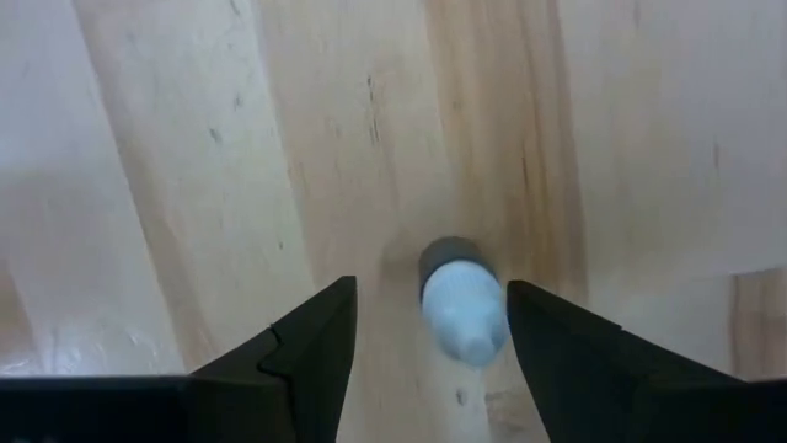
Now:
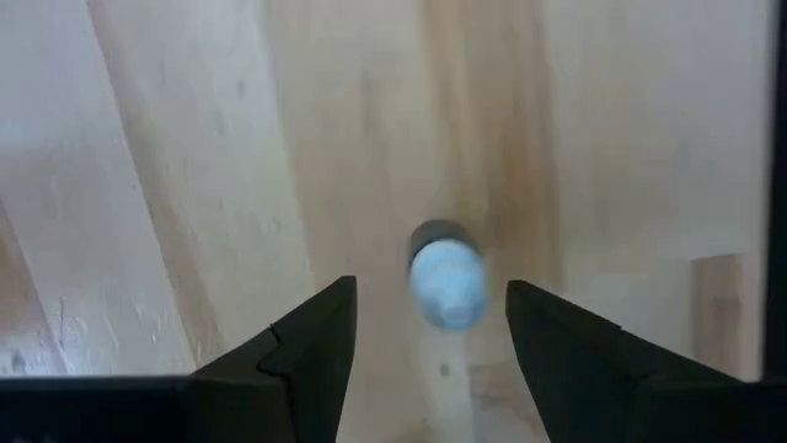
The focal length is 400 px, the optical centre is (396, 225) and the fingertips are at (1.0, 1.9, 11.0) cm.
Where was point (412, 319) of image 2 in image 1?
[426, 349]
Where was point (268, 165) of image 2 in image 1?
[269, 180]
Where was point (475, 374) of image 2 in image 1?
[493, 402]
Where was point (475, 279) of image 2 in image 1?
[494, 309]
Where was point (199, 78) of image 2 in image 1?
[194, 90]
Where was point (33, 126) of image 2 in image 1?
[26, 146]
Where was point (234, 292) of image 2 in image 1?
[234, 314]
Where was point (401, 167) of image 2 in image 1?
[410, 180]
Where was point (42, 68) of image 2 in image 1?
[33, 86]
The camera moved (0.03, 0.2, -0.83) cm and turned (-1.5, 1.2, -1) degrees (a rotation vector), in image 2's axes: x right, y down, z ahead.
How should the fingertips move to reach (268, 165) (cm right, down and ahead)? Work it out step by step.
In image 1: (269, 180)
Lens distortion: small
With the camera's turn undone = (269, 180) rotated by (1.5, -1.2, 1) degrees = (260, 167)
Disparity in x = 260 - 268 = -8 px, too small to triangulate
Estimated depth: about 11.8 cm
Right of the camera = (x - centre x) * depth / focal length = (268 - 396) * 11.8 / 400 = -3.8 cm
Down from the camera = (y - centre y) * depth / focal length = (165 - 225) * 11.8 / 400 = -1.8 cm
Offset = (right, down, depth) - fingertips = (-3.8, -1.8, 11.8) - (1.0, 1.9, 11.0) = (-4.8, -3.7, 0.8) cm
Is that point where the fingertips would close? no
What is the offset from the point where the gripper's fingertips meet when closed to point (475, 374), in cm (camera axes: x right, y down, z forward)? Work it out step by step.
In image 1: (493, 402)
Lens distortion: small, but the parallax is too slight for a reliable depth
Estimated depth: about 13.3 cm
Right of the camera = (x - centre x) * depth / focal length = (475 - 396) * 13.3 / 400 = 2.6 cm
Down from the camera = (y - centre y) * depth / focal length = (374 - 225) * 13.3 / 400 = 5.0 cm
Offset = (right, down, depth) - fingertips = (2.6, 5.0, 13.3) - (1.0, 1.9, 11.0) = (1.6, 3.1, 2.3) cm
Is that point where the fingertips would close? no
